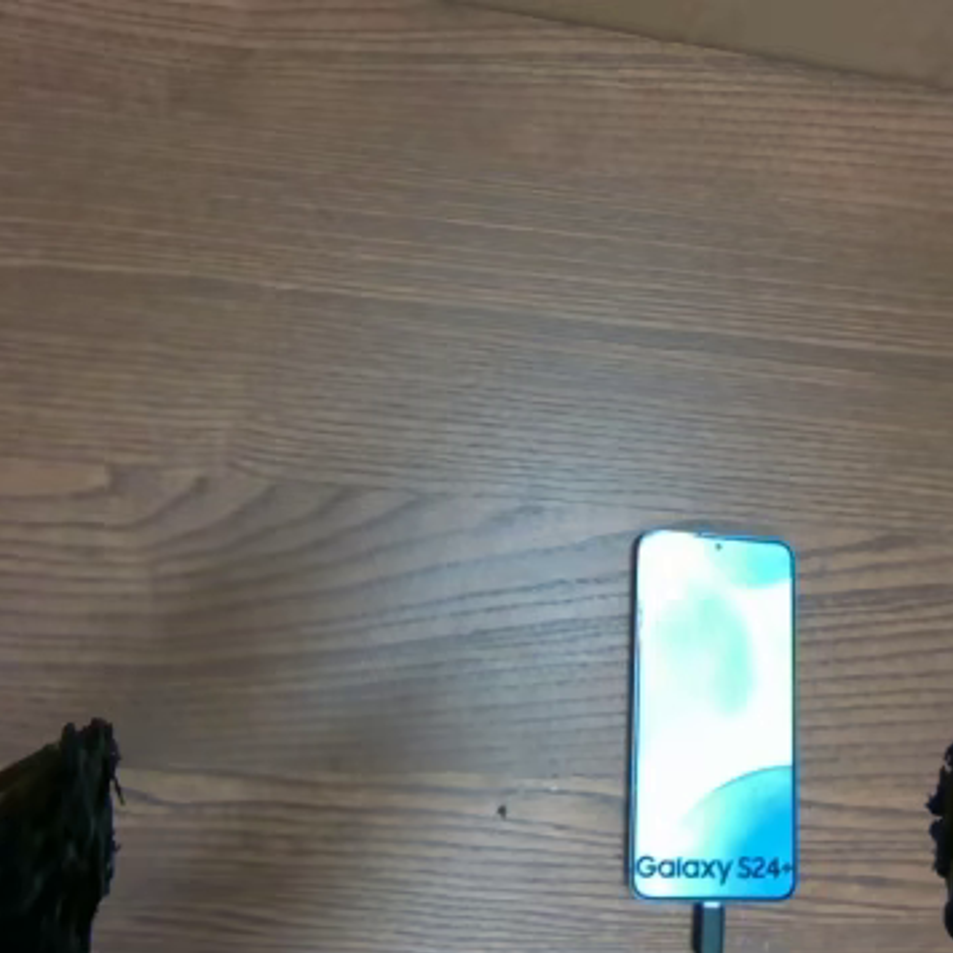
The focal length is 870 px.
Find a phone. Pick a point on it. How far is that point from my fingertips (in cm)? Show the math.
Where the fingertips would meet: at (526, 791), depth ≈ 9.5 cm
Phone: at (713, 579), depth ≈ 39.4 cm
Ahead = object depth − fingertip depth = 39.4 − 9.5 = 29.9 cm
Right of the fingertips ≈ 8.1 cm
Down from the fingertips ≈ 1.0 cm
Straight-line distance = √(ahead² + right² + down²) = √(29.9² + 8.1² + 1.0²) = 31.0 cm
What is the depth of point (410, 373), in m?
0.398
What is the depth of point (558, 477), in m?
0.400
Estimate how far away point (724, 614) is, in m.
0.392
